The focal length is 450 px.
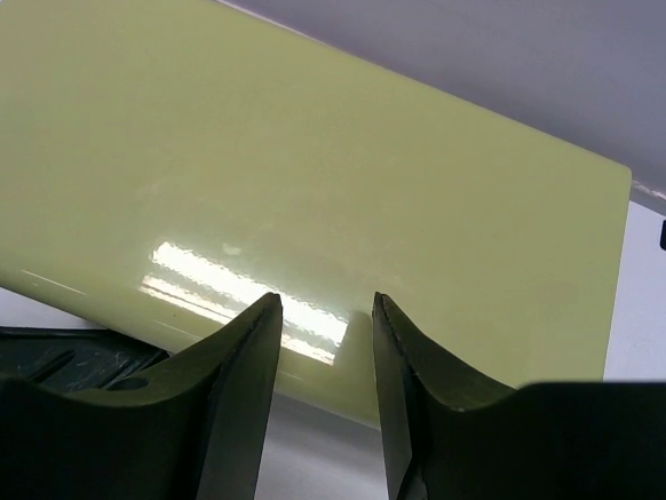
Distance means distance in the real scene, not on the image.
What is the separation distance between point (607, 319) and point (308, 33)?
399 mm

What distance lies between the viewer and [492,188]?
0.602 feet

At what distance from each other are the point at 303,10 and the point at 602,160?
1.121 feet

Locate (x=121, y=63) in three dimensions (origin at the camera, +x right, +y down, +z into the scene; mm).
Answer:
(-84, -75, 181)

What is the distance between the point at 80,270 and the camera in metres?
0.156

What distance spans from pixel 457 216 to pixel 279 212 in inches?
2.75

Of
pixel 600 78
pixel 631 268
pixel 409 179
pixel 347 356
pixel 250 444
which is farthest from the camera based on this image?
pixel 631 268

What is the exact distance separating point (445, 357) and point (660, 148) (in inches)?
17.18

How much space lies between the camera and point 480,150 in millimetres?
188

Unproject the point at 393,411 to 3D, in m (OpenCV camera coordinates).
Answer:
(0.013, 0.035, 0.096)

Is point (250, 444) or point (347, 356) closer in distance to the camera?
point (250, 444)

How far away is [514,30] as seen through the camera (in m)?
0.361

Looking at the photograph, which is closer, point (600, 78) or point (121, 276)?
point (121, 276)

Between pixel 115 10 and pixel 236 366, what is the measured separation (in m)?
0.173

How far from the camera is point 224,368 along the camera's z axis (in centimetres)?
8.5

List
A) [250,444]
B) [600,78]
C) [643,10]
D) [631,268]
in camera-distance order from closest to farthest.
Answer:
[250,444] < [643,10] < [600,78] < [631,268]

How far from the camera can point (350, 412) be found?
0.509ft

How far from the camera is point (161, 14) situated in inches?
7.48

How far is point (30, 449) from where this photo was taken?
37 mm

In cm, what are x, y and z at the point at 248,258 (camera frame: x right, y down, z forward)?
(-3.0, 0.3, 16.3)

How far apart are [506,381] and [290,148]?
0.121m

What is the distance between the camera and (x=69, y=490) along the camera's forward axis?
42mm

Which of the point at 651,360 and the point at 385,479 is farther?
the point at 651,360
